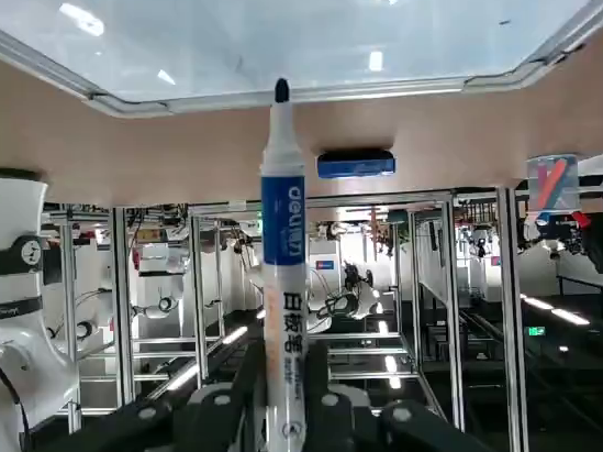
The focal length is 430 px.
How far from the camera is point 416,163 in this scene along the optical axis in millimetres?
698

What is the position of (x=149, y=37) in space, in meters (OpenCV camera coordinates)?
(-0.075, -0.092, 0.210)

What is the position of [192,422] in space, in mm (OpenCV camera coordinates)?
(-26, 46, 100)

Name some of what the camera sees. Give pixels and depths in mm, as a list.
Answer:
- marker (285, 288): 131 mm

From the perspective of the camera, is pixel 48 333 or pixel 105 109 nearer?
pixel 105 109

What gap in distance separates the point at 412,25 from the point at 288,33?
0.06 meters

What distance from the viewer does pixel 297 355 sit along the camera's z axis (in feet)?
0.45

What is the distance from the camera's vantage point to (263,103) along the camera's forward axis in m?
0.31

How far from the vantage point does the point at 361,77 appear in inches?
10.88

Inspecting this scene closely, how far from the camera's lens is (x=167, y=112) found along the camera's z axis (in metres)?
0.32

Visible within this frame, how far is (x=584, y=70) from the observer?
28.9 centimetres

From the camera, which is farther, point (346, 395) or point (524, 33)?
point (524, 33)

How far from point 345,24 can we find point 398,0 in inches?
1.17

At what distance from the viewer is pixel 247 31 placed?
0.21m

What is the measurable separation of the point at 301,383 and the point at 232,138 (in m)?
0.34

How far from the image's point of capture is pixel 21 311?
0.64 metres

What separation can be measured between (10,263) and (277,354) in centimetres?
64.4

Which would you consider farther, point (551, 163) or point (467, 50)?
point (551, 163)
